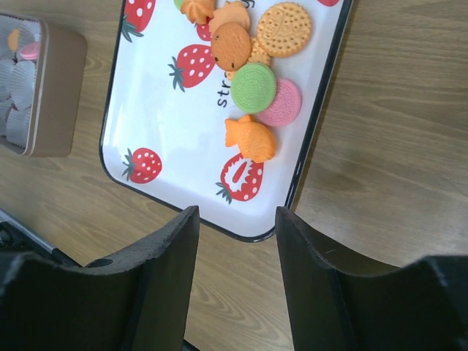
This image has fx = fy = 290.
Operator: Which horizontal direction in the frame leads the cookie at pixel (254, 86) to the strawberry tray at pixel (168, 135)?
Robot: left
Operator: Is the cookie at pixel (254, 86) too wide to fit between gripper fingers opened all the way to 0.1 metres?
Robot: no
